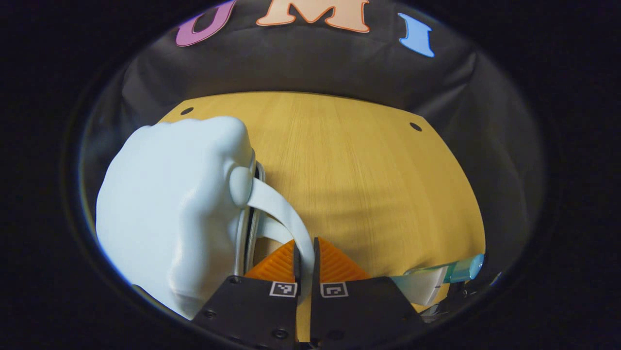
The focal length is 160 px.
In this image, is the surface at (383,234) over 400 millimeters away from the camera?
No.

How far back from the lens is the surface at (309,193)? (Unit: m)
0.253

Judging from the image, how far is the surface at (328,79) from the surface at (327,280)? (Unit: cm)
57.0

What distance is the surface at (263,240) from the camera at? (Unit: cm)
18.9

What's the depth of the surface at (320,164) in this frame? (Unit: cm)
29.0

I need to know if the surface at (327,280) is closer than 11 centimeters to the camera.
Yes.

